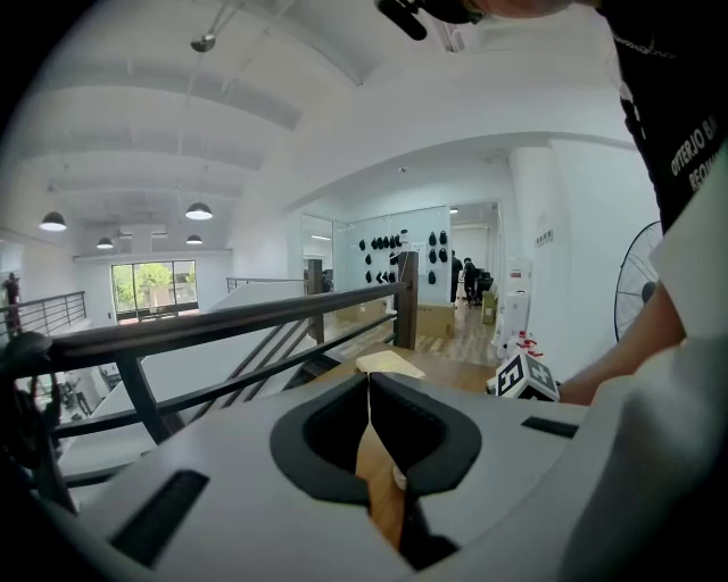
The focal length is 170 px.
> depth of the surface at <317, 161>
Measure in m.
1.895
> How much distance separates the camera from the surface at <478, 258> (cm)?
505.9
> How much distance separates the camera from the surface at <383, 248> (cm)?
366.2
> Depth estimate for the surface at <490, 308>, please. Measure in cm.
319.4
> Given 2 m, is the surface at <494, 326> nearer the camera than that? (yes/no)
No.
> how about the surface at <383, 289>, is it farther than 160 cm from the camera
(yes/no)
No.
